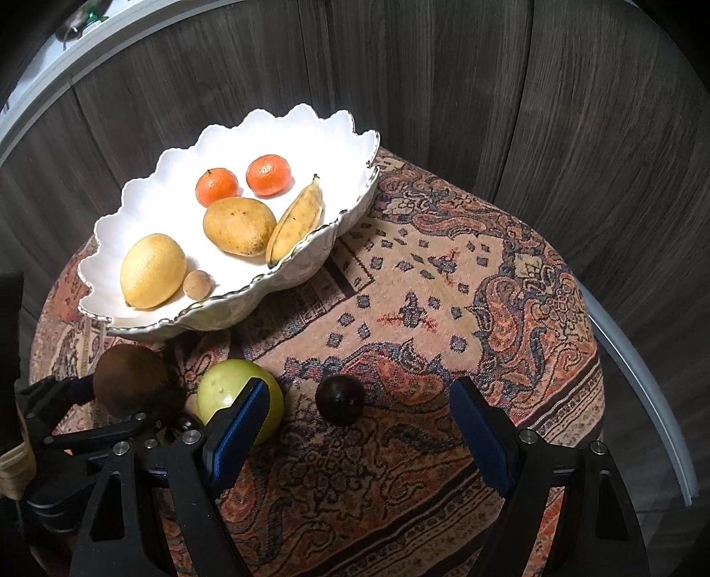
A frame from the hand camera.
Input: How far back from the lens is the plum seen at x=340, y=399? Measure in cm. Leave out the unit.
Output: 13.0
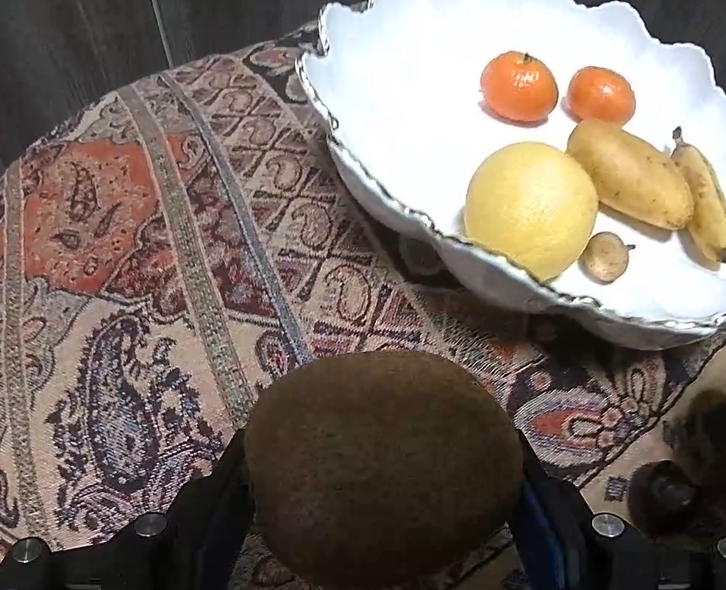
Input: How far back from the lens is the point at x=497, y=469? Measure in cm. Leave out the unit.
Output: 8.2
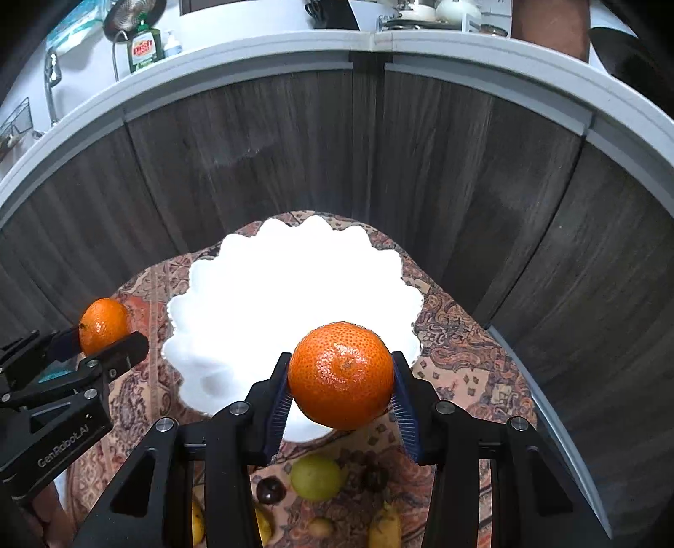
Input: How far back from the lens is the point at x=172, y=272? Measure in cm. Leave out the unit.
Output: 38.6
